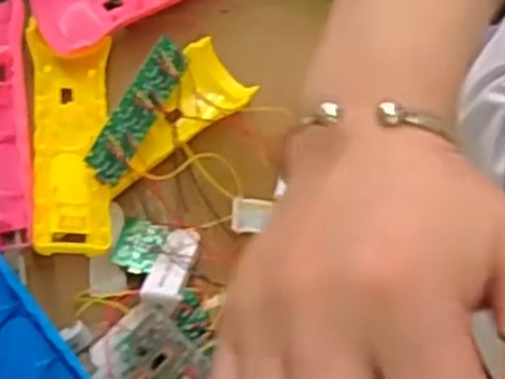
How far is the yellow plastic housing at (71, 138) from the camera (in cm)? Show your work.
Endpoints: (33, 19), (35, 250)
Physical span ~ 13.5 cm
Span in the image = sqrt((35 - 33)**2 + (250 - 19)**2) = 231 px
Focal length ~ 820 px
Distance = focal length * physical span / span in the image = 820 * 13.5 / 231 = 47.9 cm
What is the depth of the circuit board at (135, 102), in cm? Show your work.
Endpoints: (177, 45), (96, 179)
Physical span ~ 9.3 cm
Span in the image = sqrt((177 - 96)**2 + (179 - 45)**2) = 157 px
Distance = focal length * physical span / span in the image = 820 * 9.3 / 157 = 48.6 cm
